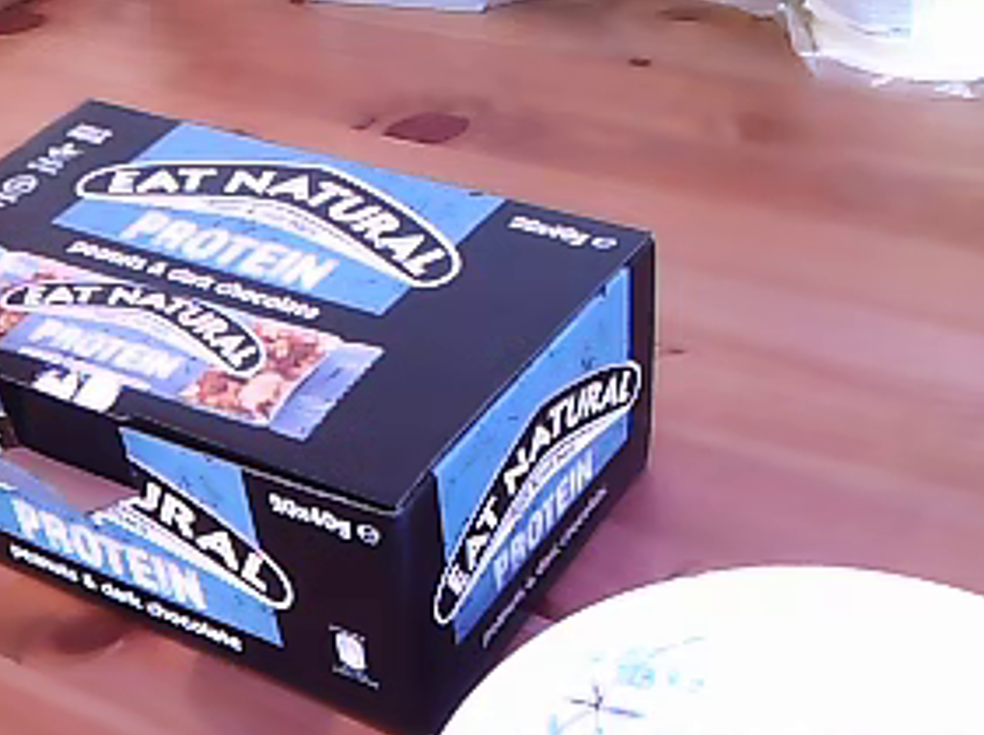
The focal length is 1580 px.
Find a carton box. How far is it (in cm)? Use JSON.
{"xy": [299, 407], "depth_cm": 42.9}
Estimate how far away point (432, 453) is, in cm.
40.5
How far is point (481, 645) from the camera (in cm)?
45.8
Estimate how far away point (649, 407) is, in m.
0.506
